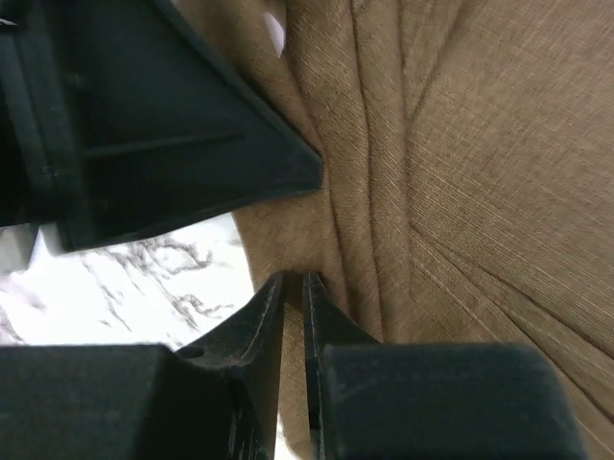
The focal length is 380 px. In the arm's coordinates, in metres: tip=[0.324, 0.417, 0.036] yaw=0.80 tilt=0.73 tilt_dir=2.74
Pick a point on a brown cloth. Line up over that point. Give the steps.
Brown cloth: pixel (457, 117)
Where the gripper would land: (295, 280)
Gap right in the picture ≈ 0.057 m
Gap up in the picture ≈ 0.061 m
Picture right, in the arm's axes = (cos(yaw), sin(yaw)) = (cos(0.80), sin(0.80)) = (0.697, 0.717)
Picture up, in the arm's axes = (-sin(yaw), cos(yaw)) = (-0.717, 0.697)
Move = gap right × picture right + gap up × picture up = 0.057 × (0.697, 0.717) + 0.061 × (-0.717, 0.697) = (-0.004, 0.083) m
New position = tip + move = (0.324, 0.417) + (-0.004, 0.083) = (0.320, 0.500) m
Length of the move = √((-0.004)² + 0.083²) = 0.083 m
Lined up already (within 0.02 m)? 0.083 ≥ 0.02, so no
